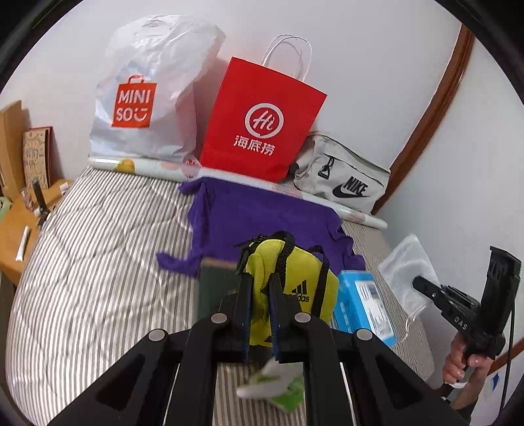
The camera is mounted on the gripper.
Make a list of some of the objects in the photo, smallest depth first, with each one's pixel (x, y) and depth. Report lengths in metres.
- blue box: [359, 304]; 0.279 m
- white tube: [177, 172]; 0.371 m
- purple shirt: [222, 215]; 0.376 m
- red paper bag: [261, 117]; 0.390 m
- white nike bag: [327, 169]; 0.502 m

